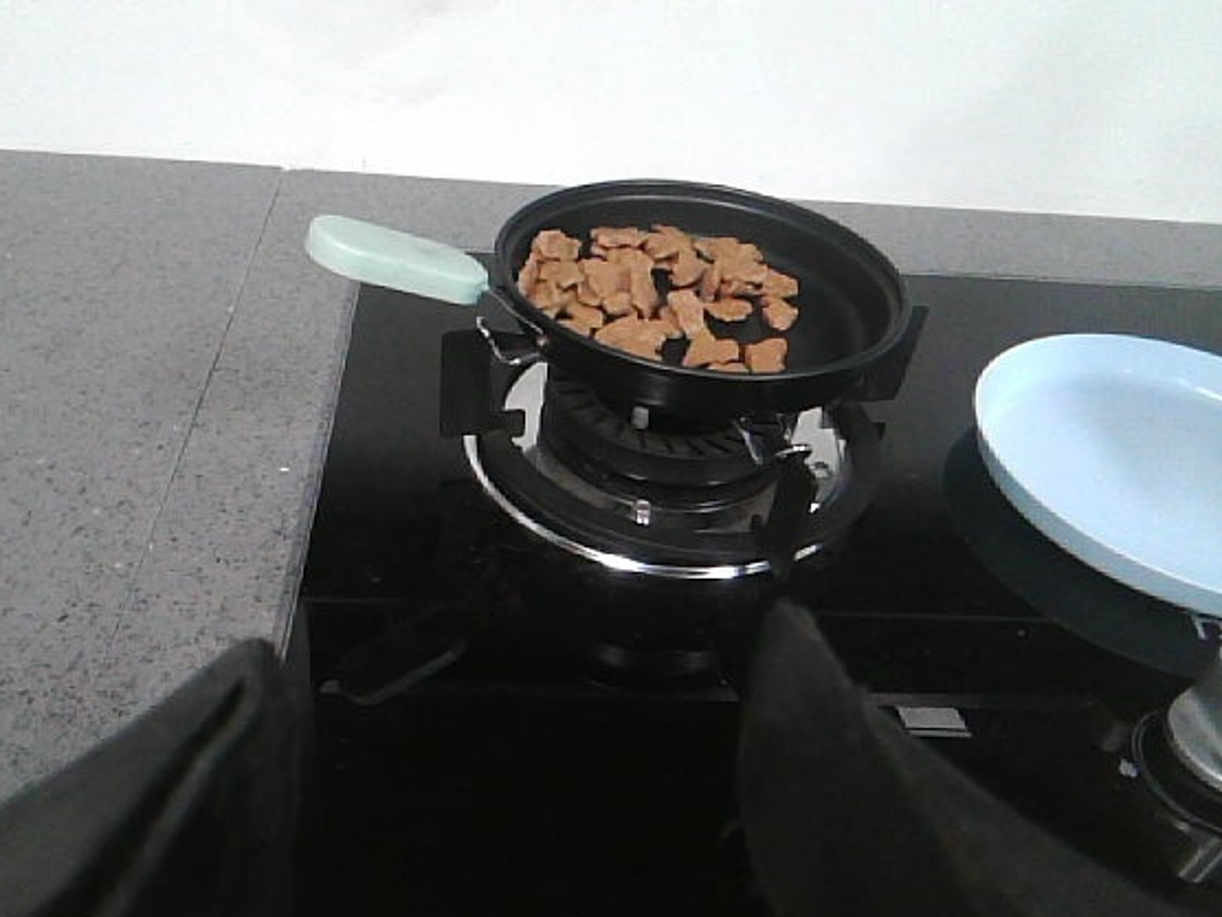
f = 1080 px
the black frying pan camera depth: 45.2 centimetres
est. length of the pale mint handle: 6.3 centimetres
